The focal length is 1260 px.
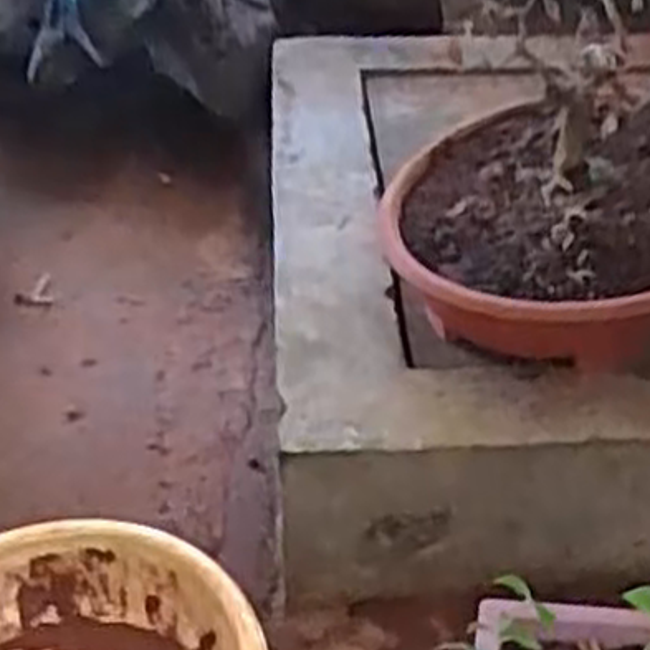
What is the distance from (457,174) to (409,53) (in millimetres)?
400

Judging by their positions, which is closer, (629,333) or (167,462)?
(629,333)

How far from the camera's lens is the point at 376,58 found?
1.350m

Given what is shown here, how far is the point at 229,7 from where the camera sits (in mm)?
1497

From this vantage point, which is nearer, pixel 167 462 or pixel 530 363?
pixel 530 363

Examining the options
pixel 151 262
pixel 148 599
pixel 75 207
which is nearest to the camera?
pixel 148 599

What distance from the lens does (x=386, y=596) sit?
2.863ft

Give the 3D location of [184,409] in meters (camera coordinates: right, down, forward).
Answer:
(-0.121, 0.075, 1.127)

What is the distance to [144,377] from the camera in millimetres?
1160

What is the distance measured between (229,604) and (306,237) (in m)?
0.386

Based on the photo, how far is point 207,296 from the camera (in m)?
1.278

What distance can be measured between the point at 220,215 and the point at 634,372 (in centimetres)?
72.1

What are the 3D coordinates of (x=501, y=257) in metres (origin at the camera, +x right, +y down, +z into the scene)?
(0.125, -0.048, 0.890)

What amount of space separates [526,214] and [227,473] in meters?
0.321

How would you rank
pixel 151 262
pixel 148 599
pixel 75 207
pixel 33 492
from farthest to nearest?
pixel 75 207 > pixel 151 262 > pixel 33 492 > pixel 148 599

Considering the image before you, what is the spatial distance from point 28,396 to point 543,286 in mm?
505

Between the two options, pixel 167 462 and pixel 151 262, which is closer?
pixel 167 462

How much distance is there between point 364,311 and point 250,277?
0.369 meters

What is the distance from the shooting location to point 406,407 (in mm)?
857

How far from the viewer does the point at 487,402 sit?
0.853m

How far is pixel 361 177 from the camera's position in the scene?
1161mm

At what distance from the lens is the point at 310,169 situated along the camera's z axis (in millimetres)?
1181

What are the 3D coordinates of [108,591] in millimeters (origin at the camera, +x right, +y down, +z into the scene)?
(-145, 179, 858)
